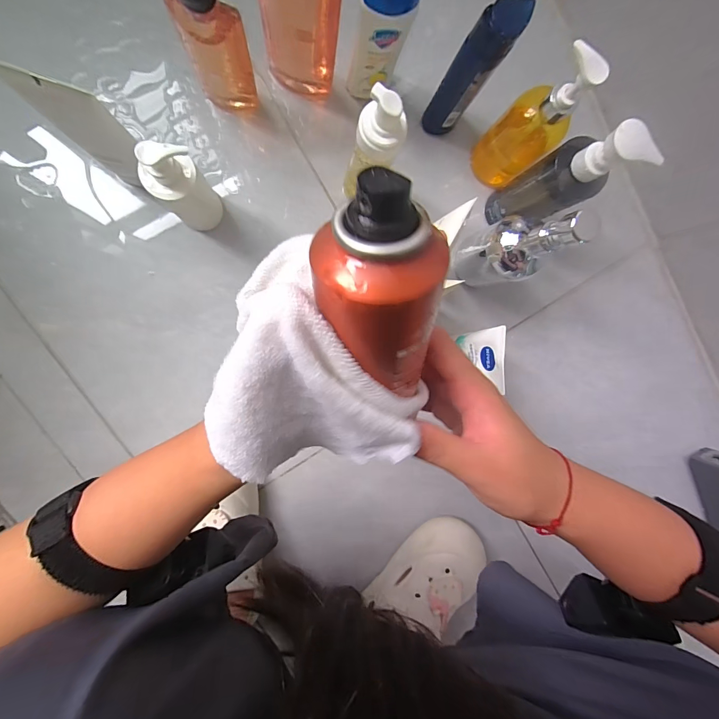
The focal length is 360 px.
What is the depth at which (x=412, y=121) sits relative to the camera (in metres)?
0.48

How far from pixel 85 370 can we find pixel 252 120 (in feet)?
1.24

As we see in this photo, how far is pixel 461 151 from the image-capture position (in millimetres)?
494

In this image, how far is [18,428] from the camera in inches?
17.71

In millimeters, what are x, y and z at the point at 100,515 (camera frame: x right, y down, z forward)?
(-137, 83, 190)

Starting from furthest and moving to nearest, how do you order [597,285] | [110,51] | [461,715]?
[597,285]
[110,51]
[461,715]

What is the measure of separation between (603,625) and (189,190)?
18.84 inches

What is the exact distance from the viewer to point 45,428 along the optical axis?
1.479 feet

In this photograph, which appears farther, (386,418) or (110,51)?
(110,51)

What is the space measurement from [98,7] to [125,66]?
0.200 feet

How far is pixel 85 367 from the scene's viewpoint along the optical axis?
454mm

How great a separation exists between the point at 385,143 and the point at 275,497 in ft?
1.49

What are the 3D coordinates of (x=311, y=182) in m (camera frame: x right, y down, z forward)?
(-0.063, -0.234, 0.474)

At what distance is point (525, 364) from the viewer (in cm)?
54.7

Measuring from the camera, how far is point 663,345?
0.56 meters

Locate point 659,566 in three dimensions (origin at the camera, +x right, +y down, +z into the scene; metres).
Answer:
(0.173, 0.119, 0.207)

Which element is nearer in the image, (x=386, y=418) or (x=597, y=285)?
(x=386, y=418)

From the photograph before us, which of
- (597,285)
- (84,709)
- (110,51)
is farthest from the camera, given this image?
(597,285)

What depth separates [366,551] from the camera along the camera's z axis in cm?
53.1

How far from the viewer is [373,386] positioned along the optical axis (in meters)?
0.15

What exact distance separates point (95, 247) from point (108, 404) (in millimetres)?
197

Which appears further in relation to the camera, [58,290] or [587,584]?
[58,290]

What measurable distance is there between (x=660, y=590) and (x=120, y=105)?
2.180 ft
